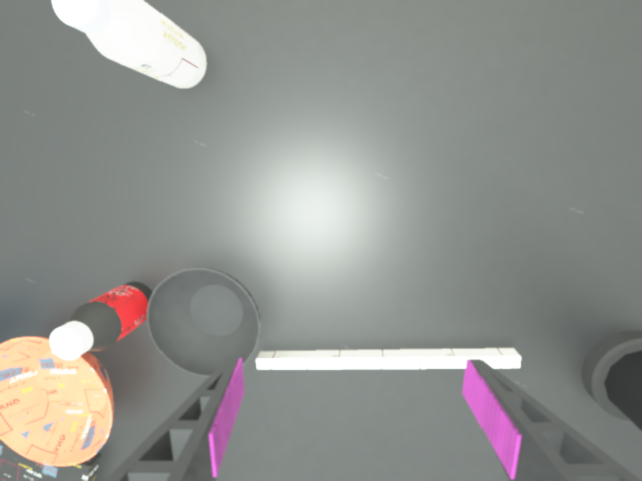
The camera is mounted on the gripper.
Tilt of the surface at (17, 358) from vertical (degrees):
39°
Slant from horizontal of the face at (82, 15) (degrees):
0°
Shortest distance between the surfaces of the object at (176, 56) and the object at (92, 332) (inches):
8.4 inches
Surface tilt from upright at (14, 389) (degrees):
40°
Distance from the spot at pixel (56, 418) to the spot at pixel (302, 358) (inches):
12.6 inches
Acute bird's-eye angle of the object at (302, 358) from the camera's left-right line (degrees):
4°
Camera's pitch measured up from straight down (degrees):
13°
